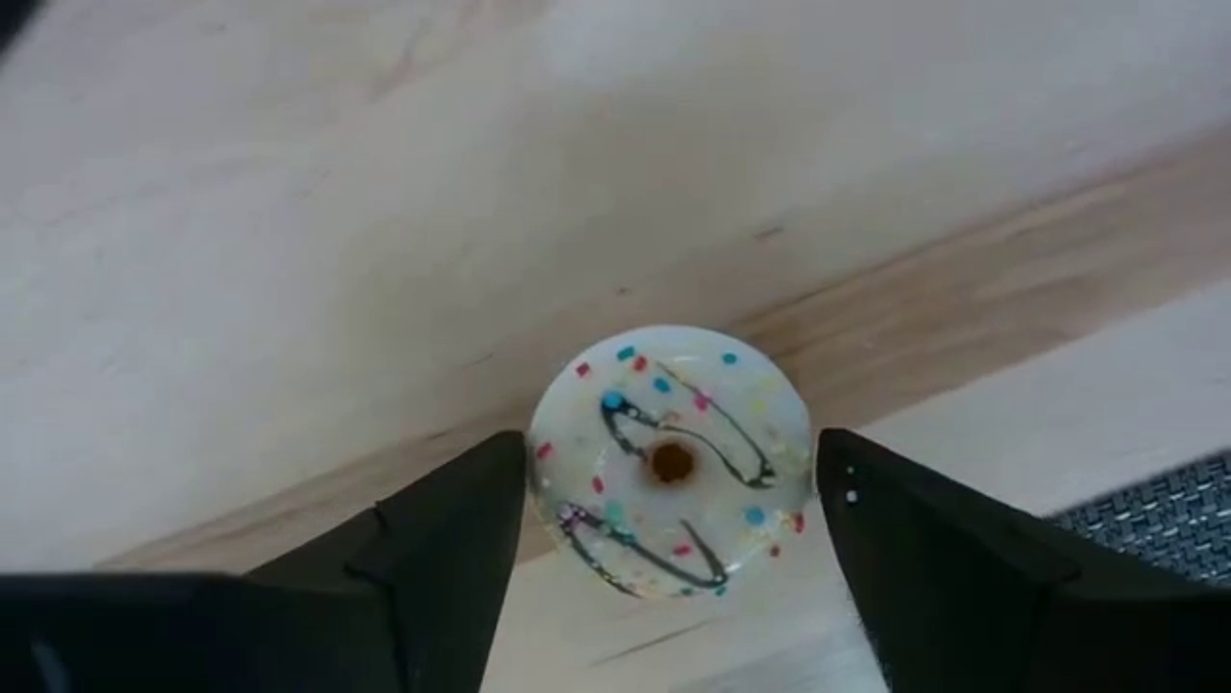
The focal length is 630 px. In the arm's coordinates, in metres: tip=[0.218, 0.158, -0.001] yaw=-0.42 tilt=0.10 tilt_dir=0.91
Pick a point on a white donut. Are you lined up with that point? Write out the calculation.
White donut: pixel (670, 462)
Where the gripper would land: (677, 462)
Offset right in the picture: about -0.003 m
Offset up in the picture: about 0.003 m
Picture right, in the arm's axes = (cos(yaw), sin(yaw)) = (cos(-0.42), sin(-0.42)) = (0.913, -0.408)
Picture up, in the arm's axes = (-sin(yaw), cos(yaw)) = (0.408, 0.913)
Move = offset right * picture right + offset up * picture up = -0.003 * (0.913, -0.408) + 0.003 * (0.408, 0.913) = (-0.002, 0.004) m
Goal = tip + move = (0.218, 0.158) + (-0.002, 0.004) = (0.216, 0.162) m
Length of the move = sqrt((-0.002)^2 + 0.004^2) = 0.004 m
Lined up (within 0.02 m)? 0.004 < 0.02, so yes
